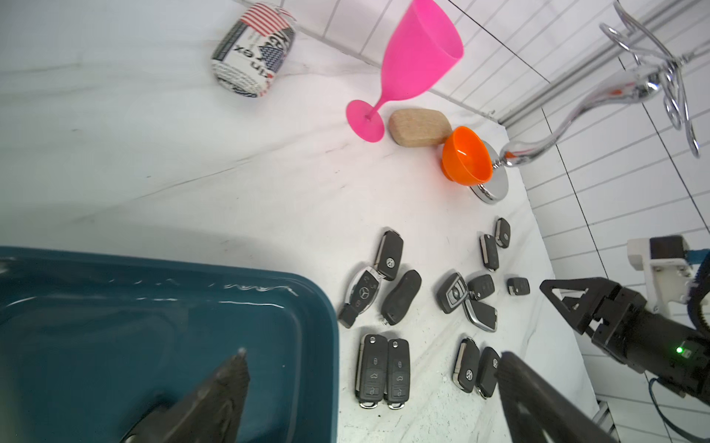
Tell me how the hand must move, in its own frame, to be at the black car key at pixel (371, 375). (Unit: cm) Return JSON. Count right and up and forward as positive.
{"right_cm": 0, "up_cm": -17, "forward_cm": 11}
